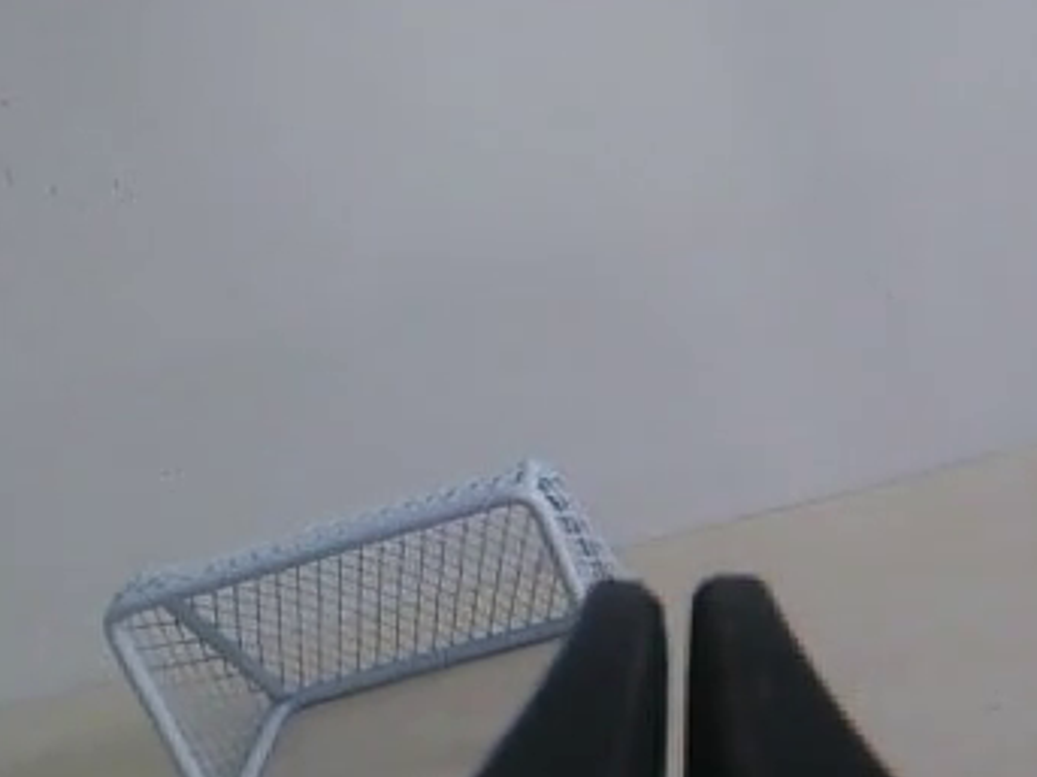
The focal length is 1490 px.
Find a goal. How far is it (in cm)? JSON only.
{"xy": [455, 575], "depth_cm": 77.3}
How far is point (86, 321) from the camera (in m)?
0.770
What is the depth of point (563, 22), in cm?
68.7
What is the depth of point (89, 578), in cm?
83.0
